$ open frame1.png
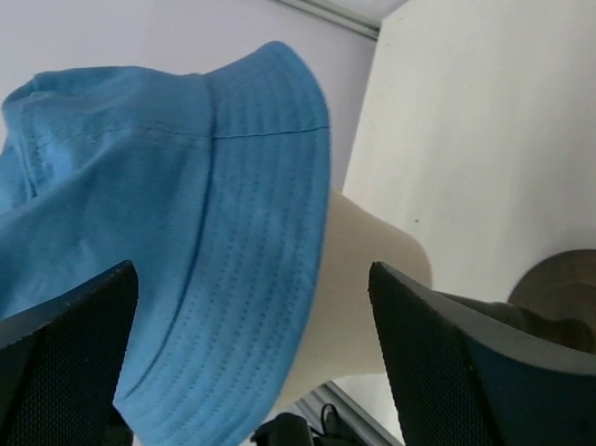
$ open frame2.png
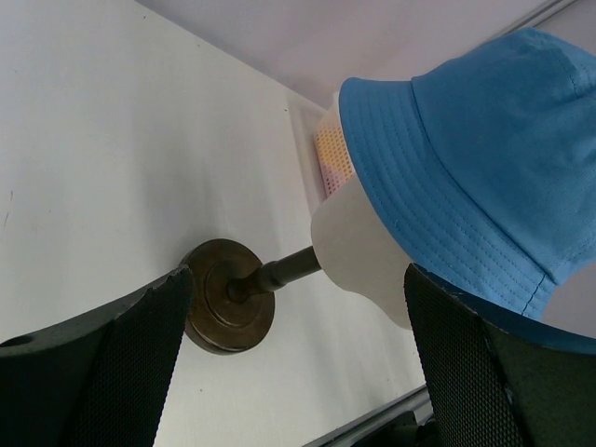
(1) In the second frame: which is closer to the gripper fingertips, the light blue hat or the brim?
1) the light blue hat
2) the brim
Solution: 2
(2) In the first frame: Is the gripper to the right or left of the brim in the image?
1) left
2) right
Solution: 2
